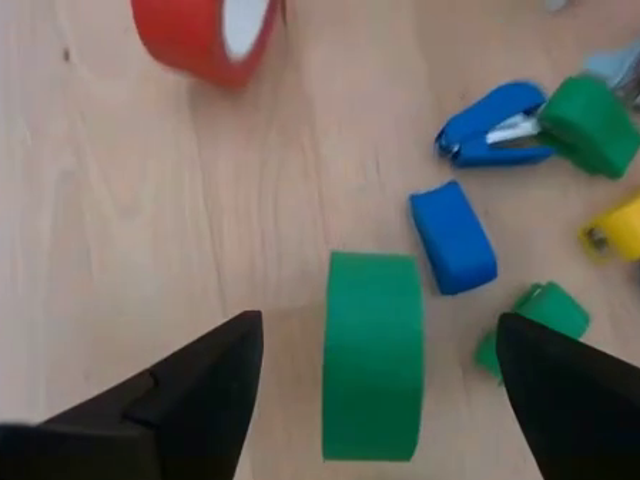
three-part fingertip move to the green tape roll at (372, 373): Left: 3 mm, down: 10 mm and back: 2 mm
